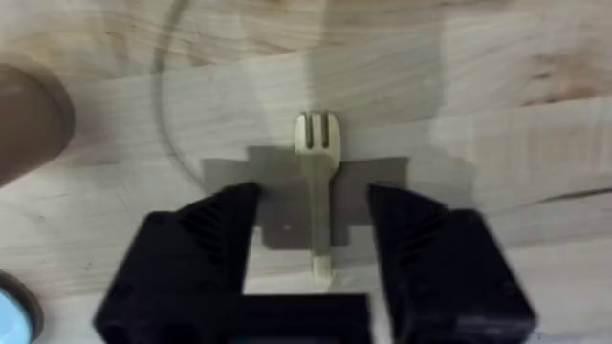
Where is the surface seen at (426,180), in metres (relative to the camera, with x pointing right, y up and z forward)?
(0.067, -0.008, 0.204)

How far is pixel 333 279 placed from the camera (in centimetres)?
23.3

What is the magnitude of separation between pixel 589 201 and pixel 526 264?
5.3cm

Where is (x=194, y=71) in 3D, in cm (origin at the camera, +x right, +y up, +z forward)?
(-6.0, 5.0, 18.2)

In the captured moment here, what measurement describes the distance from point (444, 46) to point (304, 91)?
0.242 feet

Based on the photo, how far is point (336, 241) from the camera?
0.725 feet

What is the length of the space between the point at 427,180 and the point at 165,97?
6.04 inches

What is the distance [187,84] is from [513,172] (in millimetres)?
189

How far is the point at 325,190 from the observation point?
202 mm

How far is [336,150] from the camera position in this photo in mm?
192

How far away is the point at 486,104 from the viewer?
187 mm

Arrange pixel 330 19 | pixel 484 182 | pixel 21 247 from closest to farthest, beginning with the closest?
pixel 330 19
pixel 484 182
pixel 21 247

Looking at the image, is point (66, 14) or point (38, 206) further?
point (38, 206)

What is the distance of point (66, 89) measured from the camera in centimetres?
18.6

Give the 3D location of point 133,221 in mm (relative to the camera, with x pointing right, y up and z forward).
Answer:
(-110, -34, 217)

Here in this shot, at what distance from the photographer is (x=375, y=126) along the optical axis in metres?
0.192

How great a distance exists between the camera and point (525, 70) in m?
0.180

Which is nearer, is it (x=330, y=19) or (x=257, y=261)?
(x=330, y=19)

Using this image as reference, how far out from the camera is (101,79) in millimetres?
184

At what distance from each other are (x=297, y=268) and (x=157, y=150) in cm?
11.3

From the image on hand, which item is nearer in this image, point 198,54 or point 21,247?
point 198,54

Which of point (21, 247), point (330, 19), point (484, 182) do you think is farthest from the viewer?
point (21, 247)

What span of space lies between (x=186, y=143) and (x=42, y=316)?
17.7 cm
